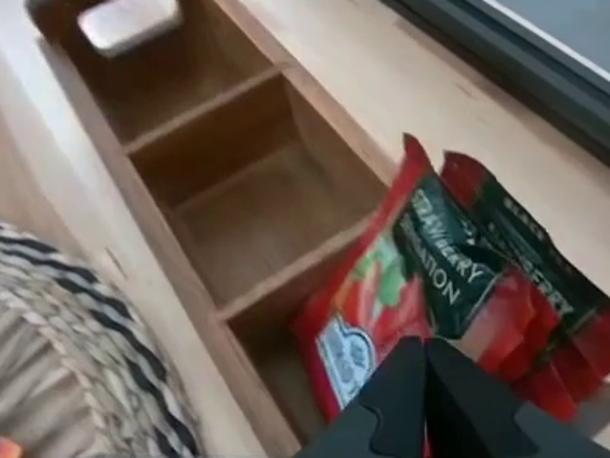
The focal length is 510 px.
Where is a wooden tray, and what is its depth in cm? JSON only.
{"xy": [252, 175], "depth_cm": 21.6}
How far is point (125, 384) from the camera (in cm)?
17.9
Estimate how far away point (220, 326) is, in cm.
13.9
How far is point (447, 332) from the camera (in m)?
0.111
